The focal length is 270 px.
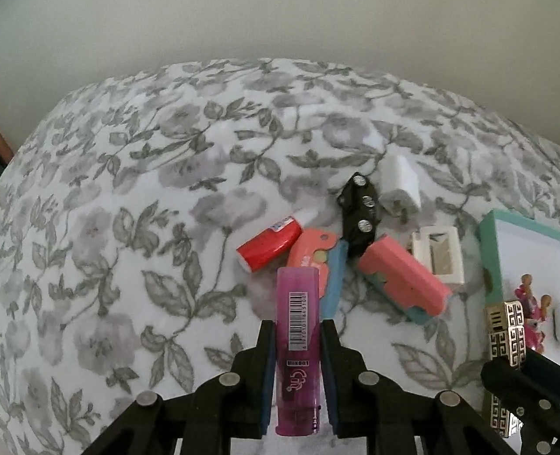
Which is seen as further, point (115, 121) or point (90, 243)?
point (115, 121)

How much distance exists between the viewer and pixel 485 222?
20.0 centimetres

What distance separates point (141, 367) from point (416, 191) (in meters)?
0.272

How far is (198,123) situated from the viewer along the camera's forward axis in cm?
31.5

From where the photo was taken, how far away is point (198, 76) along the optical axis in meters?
0.393

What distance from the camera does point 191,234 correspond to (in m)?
0.229

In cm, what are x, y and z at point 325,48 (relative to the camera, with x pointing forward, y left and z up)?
(39.5, -7.3, 31.9)

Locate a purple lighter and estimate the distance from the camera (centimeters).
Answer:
[298,348], 10.8 centimeters

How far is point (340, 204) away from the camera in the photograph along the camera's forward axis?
0.233 m

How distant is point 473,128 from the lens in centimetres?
30.2

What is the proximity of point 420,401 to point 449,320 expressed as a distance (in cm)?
14.9

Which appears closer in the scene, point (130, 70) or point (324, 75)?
point (324, 75)

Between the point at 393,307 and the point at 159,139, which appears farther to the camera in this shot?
the point at 159,139

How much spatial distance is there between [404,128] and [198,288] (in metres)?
0.270

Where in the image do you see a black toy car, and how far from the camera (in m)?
(362, 208), 0.199 m

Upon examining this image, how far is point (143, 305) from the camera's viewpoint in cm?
19.7

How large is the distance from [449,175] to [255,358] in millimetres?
277

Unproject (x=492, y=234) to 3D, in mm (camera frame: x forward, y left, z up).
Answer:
(185, -188, 0)

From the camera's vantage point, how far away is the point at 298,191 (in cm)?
24.6

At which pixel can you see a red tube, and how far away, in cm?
(269, 248), 19.7 cm
